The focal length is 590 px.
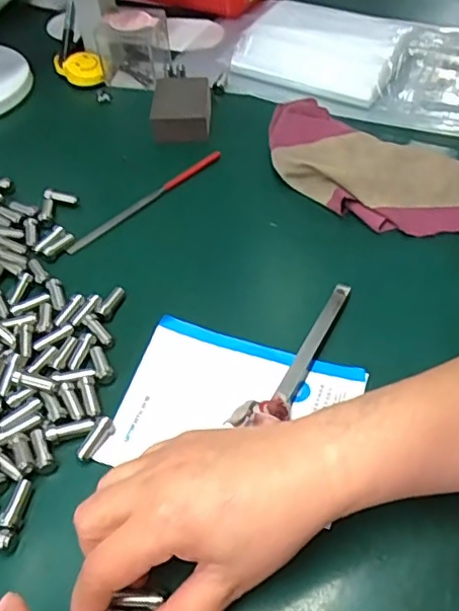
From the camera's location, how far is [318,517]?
261 millimetres

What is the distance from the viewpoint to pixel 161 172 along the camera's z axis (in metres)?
0.537

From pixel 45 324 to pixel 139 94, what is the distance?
302 millimetres

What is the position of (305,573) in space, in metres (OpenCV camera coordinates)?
(0.039, 0.136, 0.294)

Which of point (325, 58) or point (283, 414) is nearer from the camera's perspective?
point (283, 414)

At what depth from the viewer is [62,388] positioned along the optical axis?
1.208 ft

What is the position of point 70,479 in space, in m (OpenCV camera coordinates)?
(-0.090, 0.100, 0.344)

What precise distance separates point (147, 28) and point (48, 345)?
352 millimetres

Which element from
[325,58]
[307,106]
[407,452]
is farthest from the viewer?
[325,58]

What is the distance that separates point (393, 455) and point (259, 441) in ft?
0.205

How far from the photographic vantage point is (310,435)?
0.275 metres

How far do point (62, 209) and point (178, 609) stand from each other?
33.8 centimetres

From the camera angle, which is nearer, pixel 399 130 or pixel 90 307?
pixel 90 307

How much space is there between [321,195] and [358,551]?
0.281 metres

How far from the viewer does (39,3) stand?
74.7cm

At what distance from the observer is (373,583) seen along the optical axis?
286 mm

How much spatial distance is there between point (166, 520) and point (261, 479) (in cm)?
4.4

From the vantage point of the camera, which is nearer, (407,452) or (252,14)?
(407,452)

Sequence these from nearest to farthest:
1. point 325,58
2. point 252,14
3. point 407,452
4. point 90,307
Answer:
point 407,452, point 90,307, point 325,58, point 252,14

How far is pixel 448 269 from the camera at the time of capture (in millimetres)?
426

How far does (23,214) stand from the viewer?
483 mm

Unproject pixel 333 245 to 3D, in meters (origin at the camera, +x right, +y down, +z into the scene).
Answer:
(0.080, -0.045, 0.450)

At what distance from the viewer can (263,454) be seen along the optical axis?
270 mm
